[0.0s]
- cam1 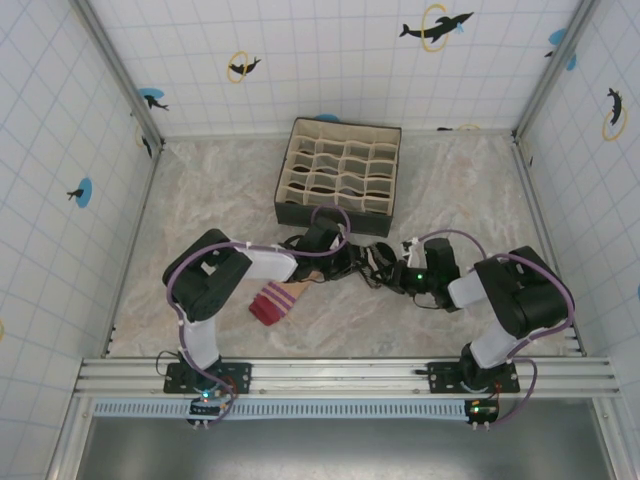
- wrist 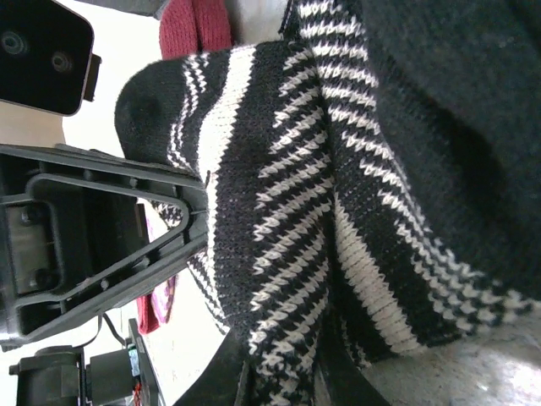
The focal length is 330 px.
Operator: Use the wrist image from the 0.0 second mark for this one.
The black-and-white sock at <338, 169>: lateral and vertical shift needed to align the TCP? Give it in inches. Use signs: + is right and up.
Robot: [1, 2]
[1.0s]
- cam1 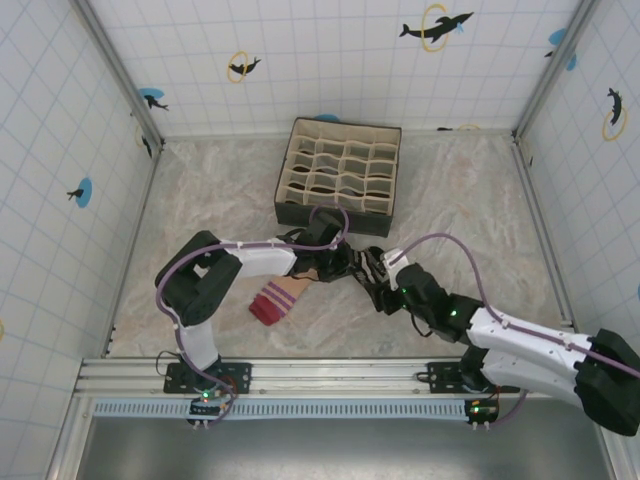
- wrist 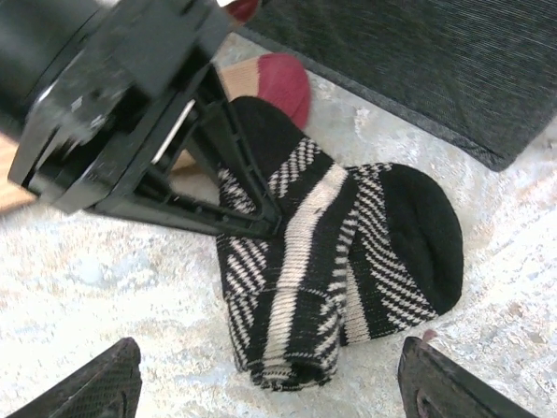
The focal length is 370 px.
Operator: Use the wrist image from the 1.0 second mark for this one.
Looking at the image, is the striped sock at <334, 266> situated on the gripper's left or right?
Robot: right
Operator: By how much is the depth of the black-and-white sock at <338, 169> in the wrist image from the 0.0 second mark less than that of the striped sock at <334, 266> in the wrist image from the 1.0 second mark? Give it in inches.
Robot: 3
